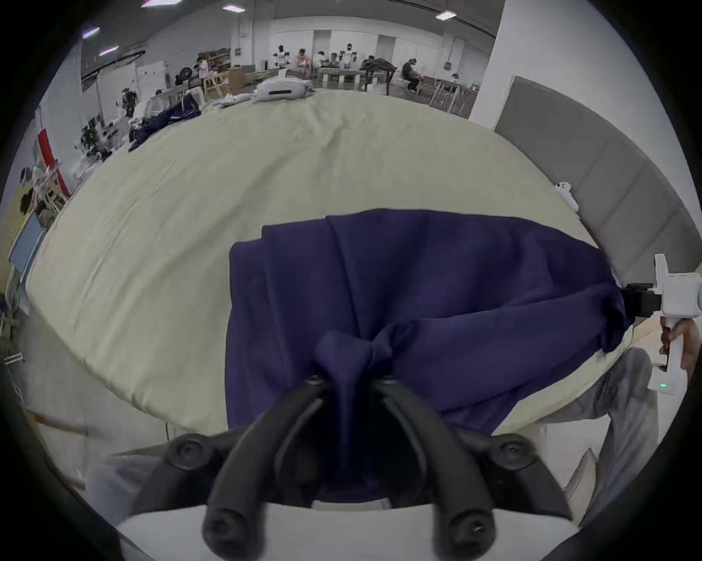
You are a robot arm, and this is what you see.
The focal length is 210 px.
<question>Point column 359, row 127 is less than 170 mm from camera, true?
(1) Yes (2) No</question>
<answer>2</answer>
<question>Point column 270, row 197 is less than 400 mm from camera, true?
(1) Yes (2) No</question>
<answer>1</answer>
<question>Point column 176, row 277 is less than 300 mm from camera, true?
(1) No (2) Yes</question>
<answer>2</answer>
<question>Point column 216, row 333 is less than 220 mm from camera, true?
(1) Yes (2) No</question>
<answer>1</answer>
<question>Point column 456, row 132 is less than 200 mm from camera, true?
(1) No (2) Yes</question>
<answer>1</answer>
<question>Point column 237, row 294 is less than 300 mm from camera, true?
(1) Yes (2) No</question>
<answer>1</answer>
